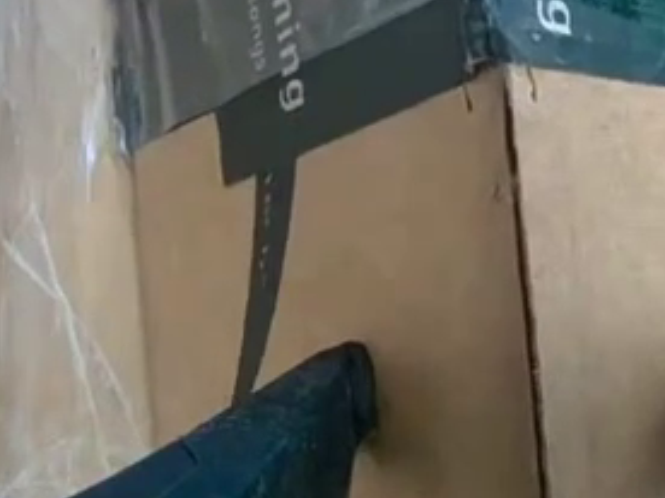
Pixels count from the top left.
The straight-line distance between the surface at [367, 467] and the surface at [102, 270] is 7.2 cm.
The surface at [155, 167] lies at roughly 15.1 cm from the camera.
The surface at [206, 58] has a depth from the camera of 13.4 cm.
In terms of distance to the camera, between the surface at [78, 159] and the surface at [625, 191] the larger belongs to the surface at [78, 159].
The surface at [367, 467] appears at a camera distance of 10.5 cm.
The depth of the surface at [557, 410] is 8.4 cm.
